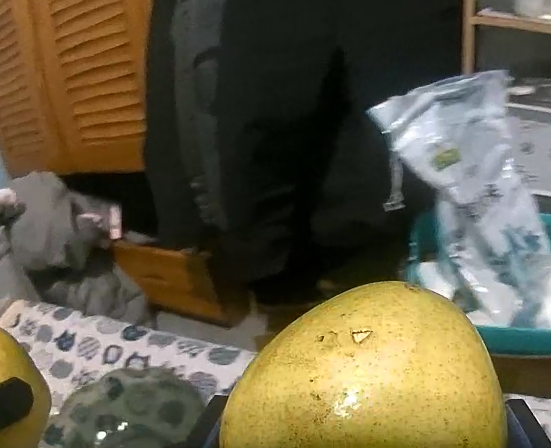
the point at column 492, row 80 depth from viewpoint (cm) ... 54
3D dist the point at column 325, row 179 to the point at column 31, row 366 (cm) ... 57
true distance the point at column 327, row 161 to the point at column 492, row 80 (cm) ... 29
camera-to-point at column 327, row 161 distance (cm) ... 69
